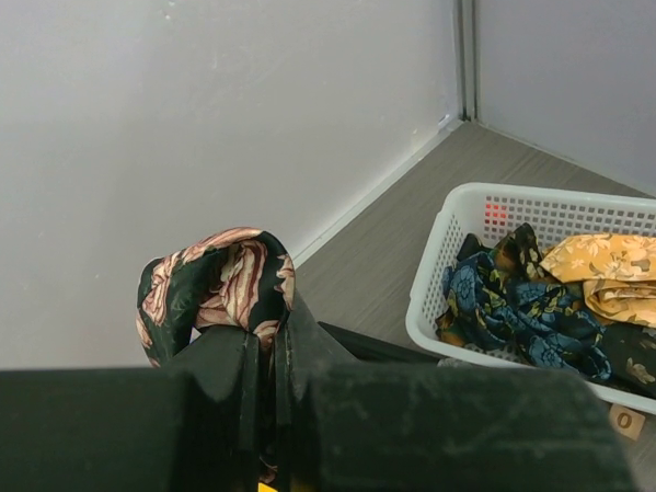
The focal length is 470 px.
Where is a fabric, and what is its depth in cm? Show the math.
Position in the image: (647, 275)
Endpoints: (629, 322), (639, 236)
Size in the image = √((639 - 629)² + (322 - 236)²) = 87 px
True size ≈ 10.9 cm
Distance = focal length · true size / size in the image = 470 · 10.9 / 87 = 58.9 cm
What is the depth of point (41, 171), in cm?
52.5
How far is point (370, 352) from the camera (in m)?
0.670
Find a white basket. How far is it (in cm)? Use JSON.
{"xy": [485, 207], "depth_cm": 68.4}
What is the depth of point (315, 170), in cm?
77.6
